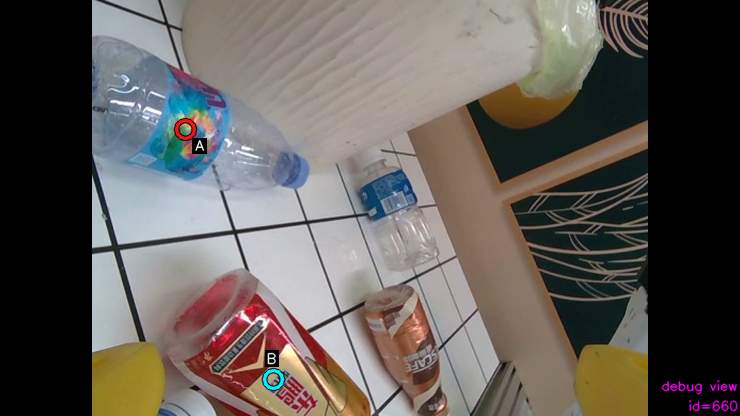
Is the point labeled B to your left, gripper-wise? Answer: yes
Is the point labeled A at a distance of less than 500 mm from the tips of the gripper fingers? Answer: yes
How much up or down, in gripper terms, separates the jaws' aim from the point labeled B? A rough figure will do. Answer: down 124 mm
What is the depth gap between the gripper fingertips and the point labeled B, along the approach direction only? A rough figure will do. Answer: 107 mm
